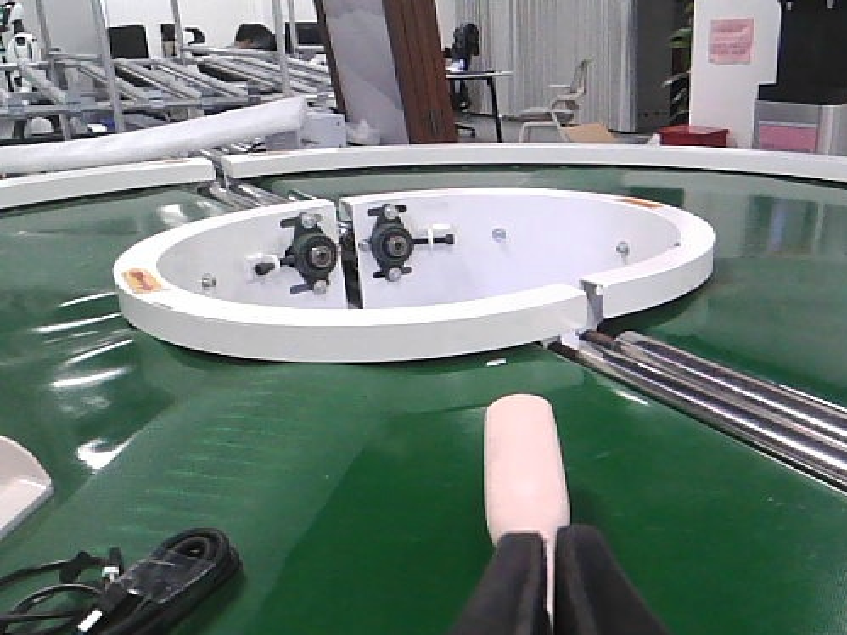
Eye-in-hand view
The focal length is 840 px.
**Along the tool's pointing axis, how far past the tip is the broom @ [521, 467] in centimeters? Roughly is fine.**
around 26 cm

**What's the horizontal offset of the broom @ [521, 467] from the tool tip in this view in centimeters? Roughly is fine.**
left by 1 cm

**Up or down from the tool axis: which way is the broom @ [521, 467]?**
down

